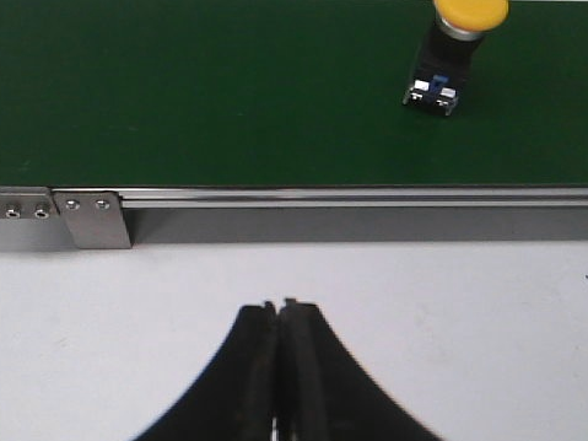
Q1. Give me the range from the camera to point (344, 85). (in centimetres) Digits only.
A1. 37.3

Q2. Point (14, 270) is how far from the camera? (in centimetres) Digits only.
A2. 36.5

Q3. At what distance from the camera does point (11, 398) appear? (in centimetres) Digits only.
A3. 33.1

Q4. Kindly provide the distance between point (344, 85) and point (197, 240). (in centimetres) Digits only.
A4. 13.6

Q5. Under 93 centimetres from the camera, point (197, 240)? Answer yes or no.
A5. yes

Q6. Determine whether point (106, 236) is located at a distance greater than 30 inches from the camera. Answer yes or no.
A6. no

